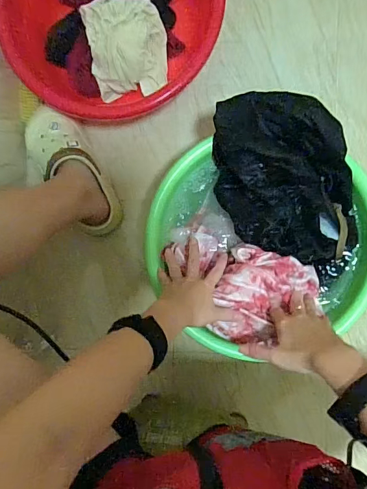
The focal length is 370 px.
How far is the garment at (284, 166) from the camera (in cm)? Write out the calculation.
Opposite edges: (284, 92), (284, 255)
Actual size: about 25.3 cm
Size in the image = 255 - 92 = 163 px
Distance = focal length * actual size / size in the image = 370 * 25.3 / 163 = 57.4 cm
